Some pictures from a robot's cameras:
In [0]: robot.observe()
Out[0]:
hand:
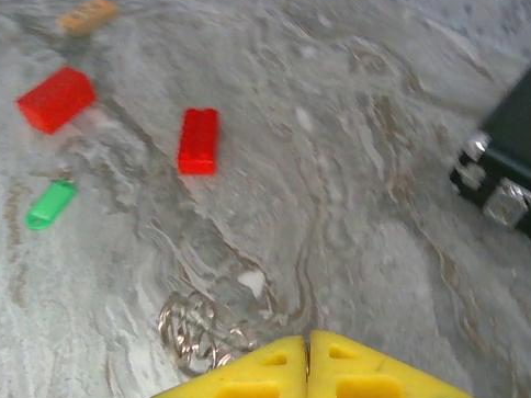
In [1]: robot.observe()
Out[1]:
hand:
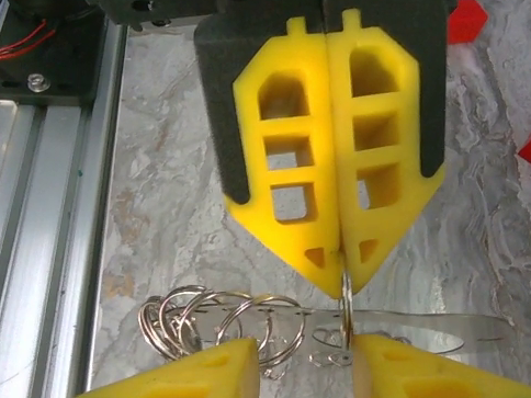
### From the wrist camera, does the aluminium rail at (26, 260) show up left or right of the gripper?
Left

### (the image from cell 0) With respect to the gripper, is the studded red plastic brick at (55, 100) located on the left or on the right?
Left

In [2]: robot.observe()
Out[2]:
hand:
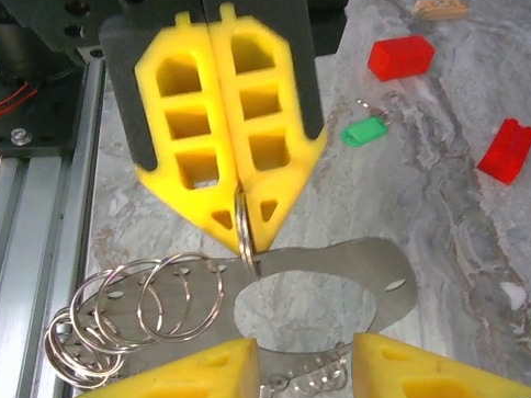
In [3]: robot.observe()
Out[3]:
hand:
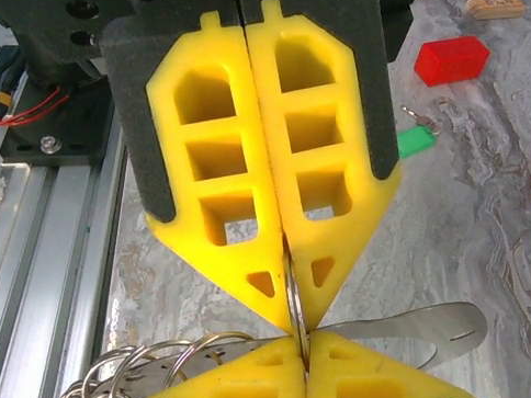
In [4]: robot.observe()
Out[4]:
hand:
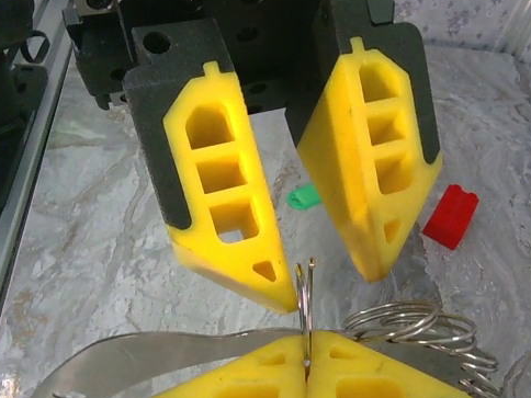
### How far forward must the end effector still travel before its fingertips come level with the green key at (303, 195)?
11.0 in

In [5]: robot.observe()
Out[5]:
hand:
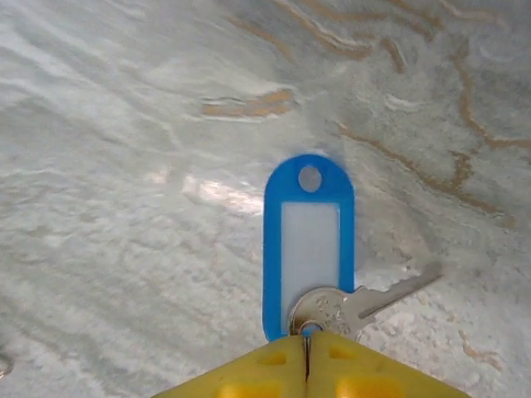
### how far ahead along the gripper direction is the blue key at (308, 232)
1.0 in

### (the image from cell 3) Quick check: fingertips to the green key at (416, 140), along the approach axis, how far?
10.7 in

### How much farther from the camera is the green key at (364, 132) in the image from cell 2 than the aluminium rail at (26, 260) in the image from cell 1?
5.5 in

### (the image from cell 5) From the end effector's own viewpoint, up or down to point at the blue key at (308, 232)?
Up

